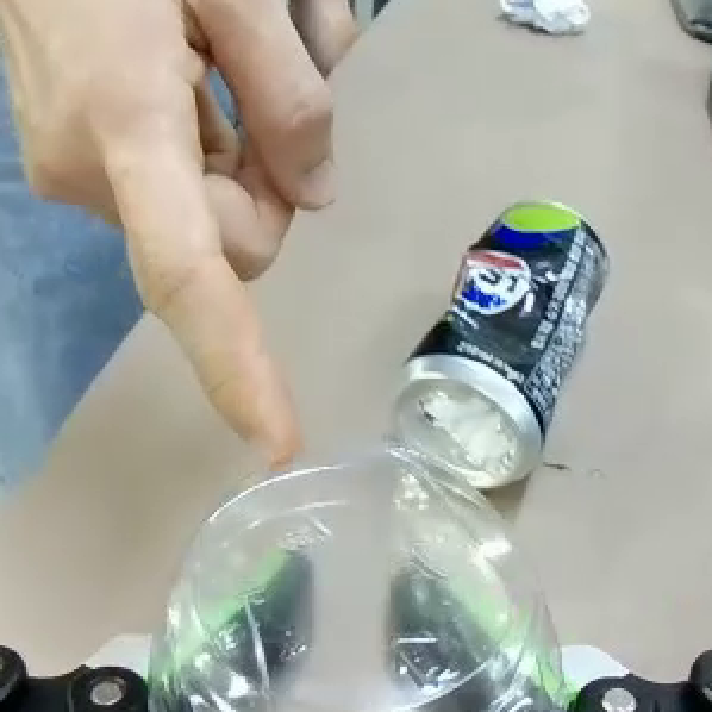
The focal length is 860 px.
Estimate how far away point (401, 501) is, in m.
0.14
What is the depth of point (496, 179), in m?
0.47
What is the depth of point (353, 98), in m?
0.56
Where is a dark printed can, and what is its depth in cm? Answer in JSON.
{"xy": [482, 382], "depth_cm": 27.6}
